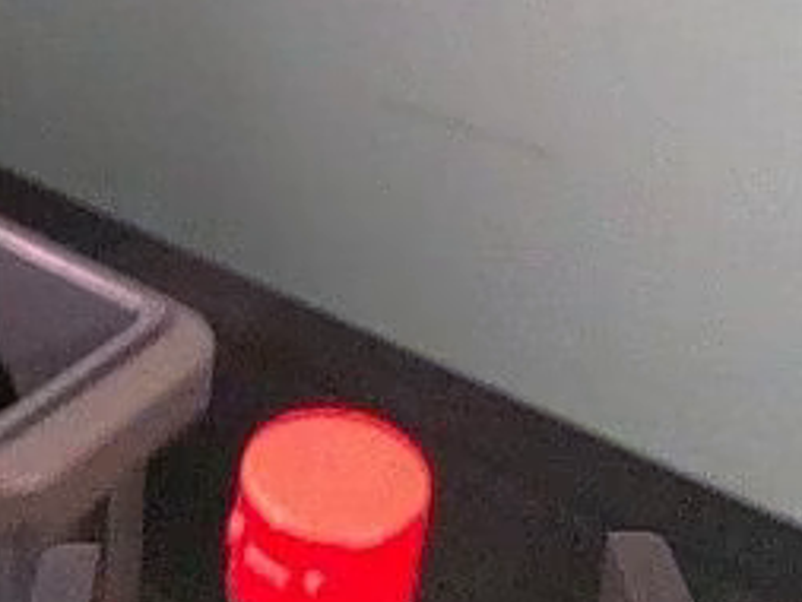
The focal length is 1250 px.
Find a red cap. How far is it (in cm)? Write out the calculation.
Location: (334, 524)
Endpoints: (230, 515), (424, 546)
Size in pixels = sqrt((424 - 230)**2 + (546 - 515)**2) = 196 px
Actual size ~ 2.9 cm
Depth = focal length * actual size / size in pixels = 1250 * 2.9 / 196 = 18.5 cm
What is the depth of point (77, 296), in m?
0.24
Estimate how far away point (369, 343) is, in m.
0.51
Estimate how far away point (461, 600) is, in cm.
39.2
